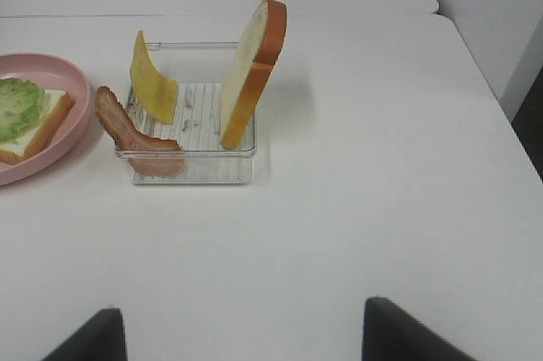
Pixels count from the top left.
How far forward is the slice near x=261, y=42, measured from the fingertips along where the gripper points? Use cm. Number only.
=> 32.5
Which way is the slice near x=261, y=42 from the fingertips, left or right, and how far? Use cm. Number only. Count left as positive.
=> -2.7
